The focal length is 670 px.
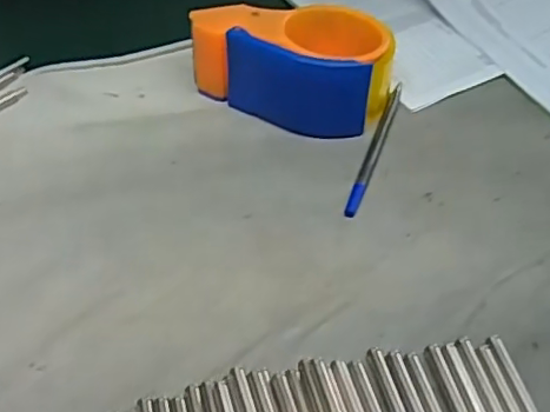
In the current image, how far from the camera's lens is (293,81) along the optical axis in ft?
1.494

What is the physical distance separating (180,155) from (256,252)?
0.338ft

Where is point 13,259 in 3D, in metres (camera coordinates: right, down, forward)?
(-0.154, 0.032, 0.396)

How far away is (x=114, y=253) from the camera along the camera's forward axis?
401mm

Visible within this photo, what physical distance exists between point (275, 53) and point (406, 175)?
4.69 inches

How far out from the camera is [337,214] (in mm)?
419

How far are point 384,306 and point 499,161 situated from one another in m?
0.151

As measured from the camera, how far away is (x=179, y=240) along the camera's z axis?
0.407 m

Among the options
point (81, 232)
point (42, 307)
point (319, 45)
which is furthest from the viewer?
point (319, 45)

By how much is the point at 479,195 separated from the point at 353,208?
0.081 meters

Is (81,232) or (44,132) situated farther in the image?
(44,132)

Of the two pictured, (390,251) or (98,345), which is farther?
(390,251)

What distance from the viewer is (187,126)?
48.6 cm

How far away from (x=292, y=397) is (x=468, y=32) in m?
0.358

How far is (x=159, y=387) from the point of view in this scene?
1.102 ft

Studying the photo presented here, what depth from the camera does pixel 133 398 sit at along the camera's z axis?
331mm

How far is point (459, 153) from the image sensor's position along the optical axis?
1.508 feet

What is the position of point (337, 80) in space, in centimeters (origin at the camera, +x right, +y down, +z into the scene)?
(4.1, -8.3, 44.7)

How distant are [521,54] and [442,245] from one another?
0.214 metres

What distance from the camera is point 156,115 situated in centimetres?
49.8

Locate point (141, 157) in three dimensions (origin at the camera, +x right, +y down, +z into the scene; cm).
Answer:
(-9.1, -3.3, 46.2)

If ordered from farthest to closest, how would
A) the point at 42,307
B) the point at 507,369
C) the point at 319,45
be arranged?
the point at 319,45 > the point at 42,307 > the point at 507,369
